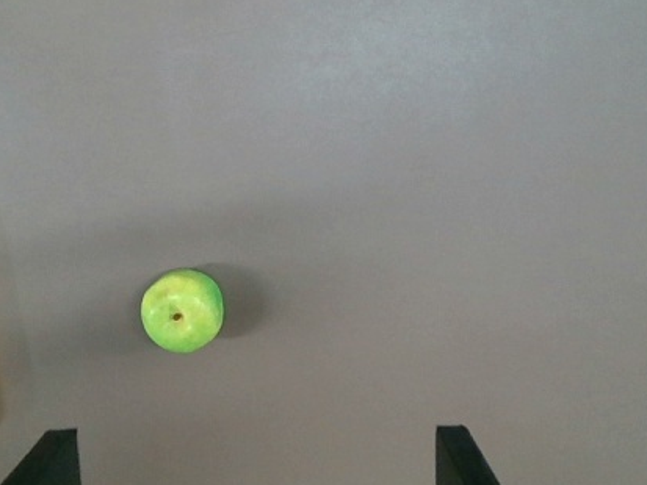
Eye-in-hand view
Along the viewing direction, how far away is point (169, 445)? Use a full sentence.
In this image, the depth of point (169, 445) is roughly 67.6 cm.
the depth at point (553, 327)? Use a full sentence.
Point (553, 327) appears at a camera distance of 65.8 cm.
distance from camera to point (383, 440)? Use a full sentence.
Looking through the camera, point (383, 440) is about 68.0 cm away.
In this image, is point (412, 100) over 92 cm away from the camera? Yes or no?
no
